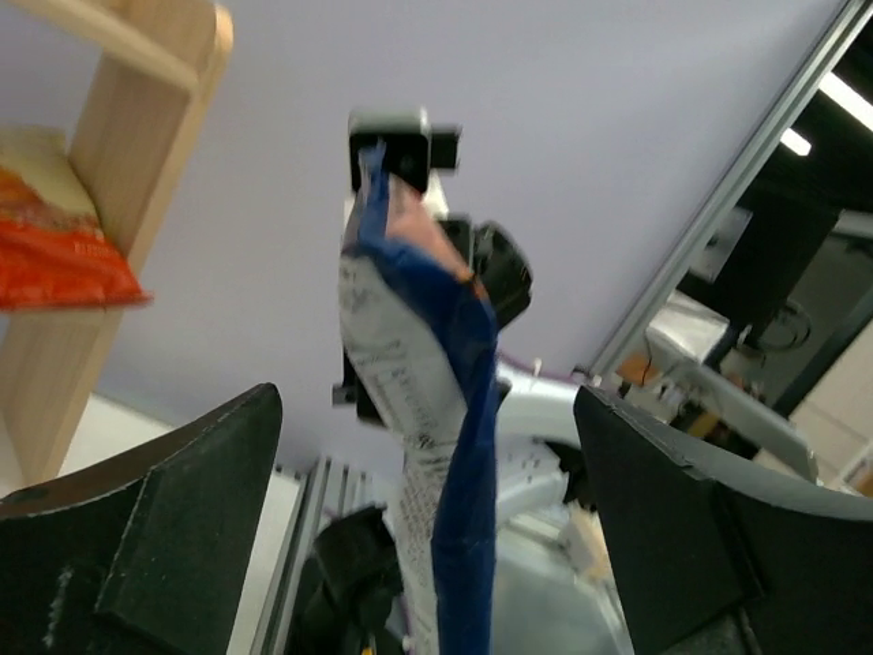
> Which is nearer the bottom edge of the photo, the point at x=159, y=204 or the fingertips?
The fingertips are nearer the bottom of the photo than the point at x=159, y=204.
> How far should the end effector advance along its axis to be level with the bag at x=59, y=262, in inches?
Around 8.3 inches to go.
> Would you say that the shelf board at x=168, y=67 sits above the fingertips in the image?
Yes.
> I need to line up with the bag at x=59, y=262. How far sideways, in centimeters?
It comes to 28.2 centimeters left.
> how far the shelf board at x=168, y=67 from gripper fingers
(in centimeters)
Something like 36.9 centimeters.
